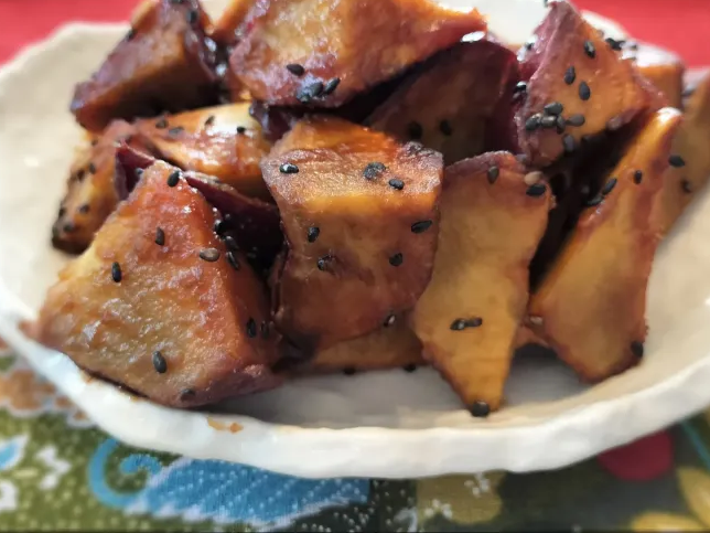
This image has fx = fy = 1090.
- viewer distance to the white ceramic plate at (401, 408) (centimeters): 17.7
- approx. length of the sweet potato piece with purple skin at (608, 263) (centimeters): 4.4
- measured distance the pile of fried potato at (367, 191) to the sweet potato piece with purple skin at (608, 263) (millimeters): 43
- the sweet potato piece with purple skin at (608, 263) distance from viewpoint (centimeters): 17.5
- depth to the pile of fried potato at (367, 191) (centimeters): 16.2
